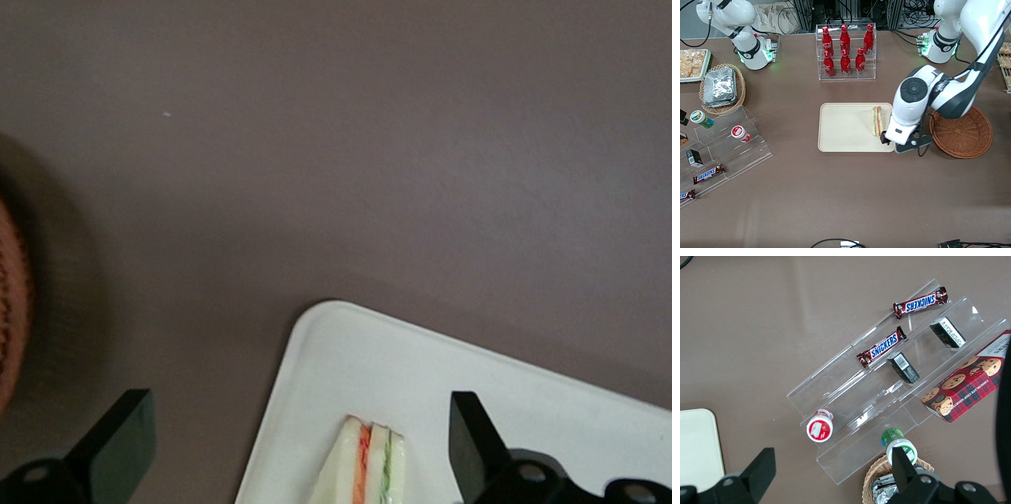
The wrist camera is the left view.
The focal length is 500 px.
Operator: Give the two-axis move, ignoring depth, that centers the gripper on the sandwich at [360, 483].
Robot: right 1.0in, down 6.0in
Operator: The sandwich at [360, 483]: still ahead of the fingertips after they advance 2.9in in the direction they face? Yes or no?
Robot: yes
